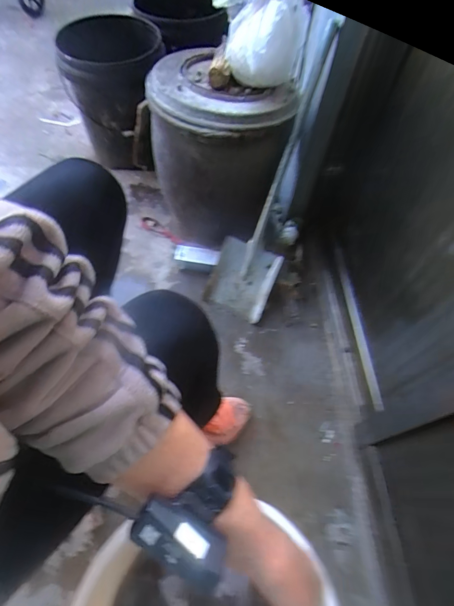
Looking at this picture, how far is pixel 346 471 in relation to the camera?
0.66m

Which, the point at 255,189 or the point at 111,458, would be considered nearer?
the point at 111,458

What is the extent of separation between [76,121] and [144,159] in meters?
0.55

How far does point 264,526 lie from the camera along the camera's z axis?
0.905 ft

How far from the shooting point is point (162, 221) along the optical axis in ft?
3.18

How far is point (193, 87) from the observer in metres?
0.64

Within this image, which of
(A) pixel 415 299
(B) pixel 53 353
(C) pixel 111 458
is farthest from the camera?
(A) pixel 415 299

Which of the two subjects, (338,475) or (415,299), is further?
(338,475)

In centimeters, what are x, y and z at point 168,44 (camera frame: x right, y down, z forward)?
(-17.6, -77.8, 102.2)

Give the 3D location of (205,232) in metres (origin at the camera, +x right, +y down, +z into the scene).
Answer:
(-0.054, -0.172, 0.829)

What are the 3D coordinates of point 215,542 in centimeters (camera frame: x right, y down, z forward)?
(-0.8, 16.7, 23.7)

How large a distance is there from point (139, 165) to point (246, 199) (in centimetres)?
50.5

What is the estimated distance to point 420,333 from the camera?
20.53 inches

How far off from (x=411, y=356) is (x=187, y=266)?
538 millimetres

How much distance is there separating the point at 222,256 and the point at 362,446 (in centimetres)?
50.6

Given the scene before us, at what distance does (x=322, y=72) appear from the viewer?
1.838 ft

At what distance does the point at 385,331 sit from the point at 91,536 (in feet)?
2.08

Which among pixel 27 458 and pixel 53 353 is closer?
pixel 53 353

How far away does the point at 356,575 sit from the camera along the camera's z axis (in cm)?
57.7

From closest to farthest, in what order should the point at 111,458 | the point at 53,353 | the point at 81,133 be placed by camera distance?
the point at 53,353 < the point at 111,458 < the point at 81,133

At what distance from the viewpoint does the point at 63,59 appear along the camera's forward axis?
90.5cm

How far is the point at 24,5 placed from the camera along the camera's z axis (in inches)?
68.72

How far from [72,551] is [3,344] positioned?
0.57m
